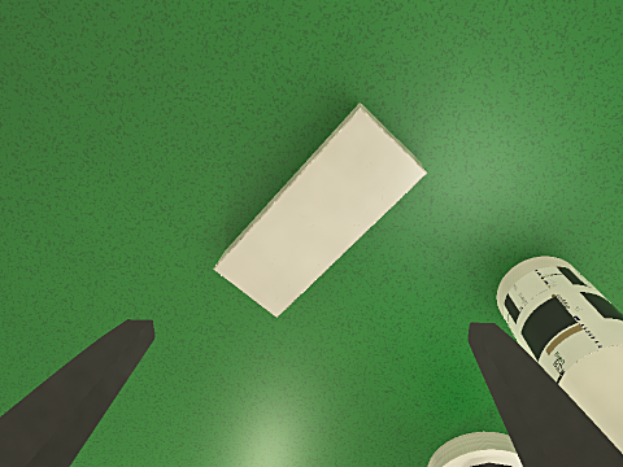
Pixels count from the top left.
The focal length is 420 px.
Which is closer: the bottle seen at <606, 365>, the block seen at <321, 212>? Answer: The bottle.
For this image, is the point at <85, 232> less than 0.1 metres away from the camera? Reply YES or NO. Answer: NO.
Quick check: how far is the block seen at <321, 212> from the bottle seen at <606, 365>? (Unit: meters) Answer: ~0.158 metres.
